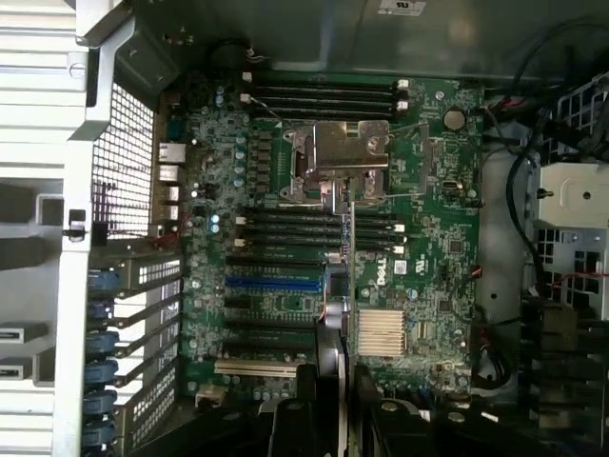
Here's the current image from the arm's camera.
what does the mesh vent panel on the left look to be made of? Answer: It looks like perforated metal.
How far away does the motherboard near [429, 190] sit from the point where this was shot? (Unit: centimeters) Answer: 36
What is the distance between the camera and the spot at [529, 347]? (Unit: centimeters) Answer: 31
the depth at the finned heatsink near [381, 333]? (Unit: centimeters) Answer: 36
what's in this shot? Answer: A robot gripper reaching over a green Dell motherboard inside an open computer case, with its tip near the metal CPU socket area.
